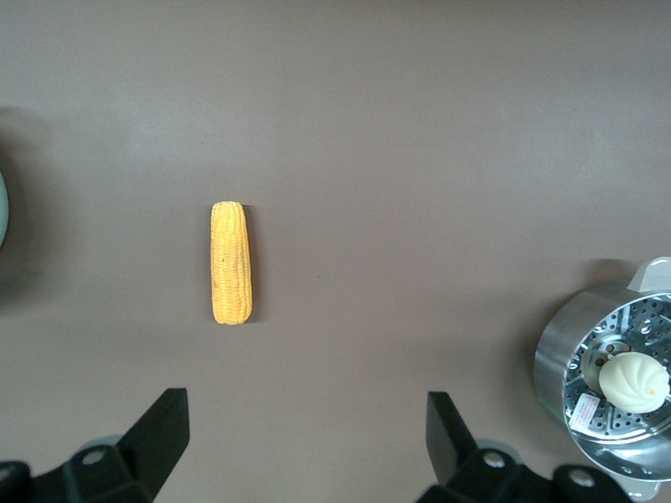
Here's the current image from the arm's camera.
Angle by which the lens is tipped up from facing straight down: 7 deg
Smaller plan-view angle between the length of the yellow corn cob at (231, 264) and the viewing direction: 4 deg
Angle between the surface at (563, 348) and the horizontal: 88 deg
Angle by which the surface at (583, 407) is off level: 6 deg
